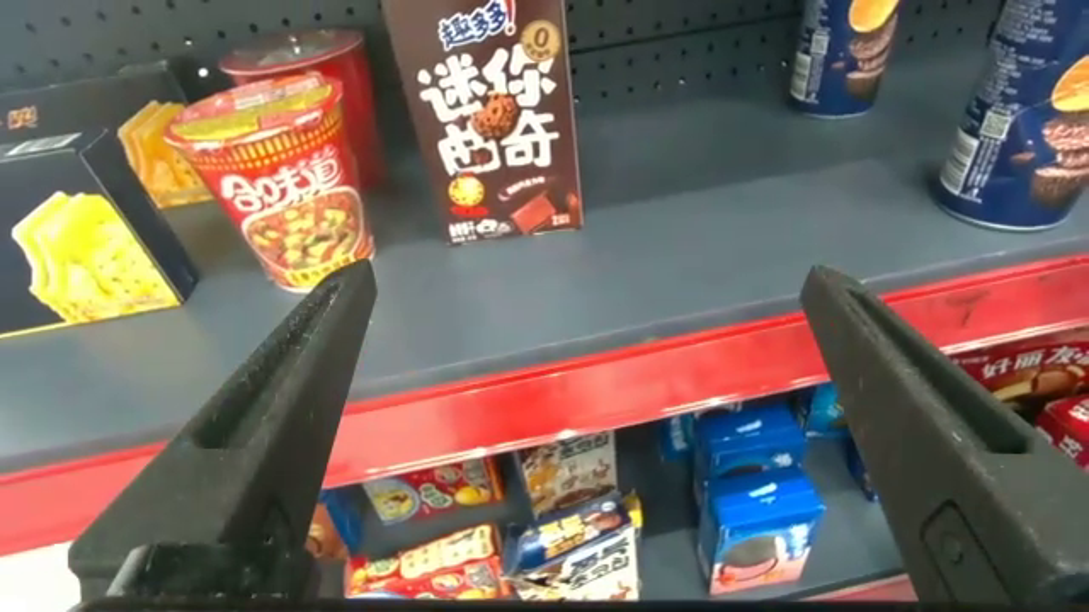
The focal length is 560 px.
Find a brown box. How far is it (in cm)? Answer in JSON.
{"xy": [478, 48], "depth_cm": 28.3}
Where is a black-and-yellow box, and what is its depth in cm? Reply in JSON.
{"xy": [96, 264], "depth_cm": 31.8}
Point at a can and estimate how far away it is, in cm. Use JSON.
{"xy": [259, 136], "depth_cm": 26.7}
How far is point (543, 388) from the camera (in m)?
0.278
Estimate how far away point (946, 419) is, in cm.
8.0
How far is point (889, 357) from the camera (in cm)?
9.2
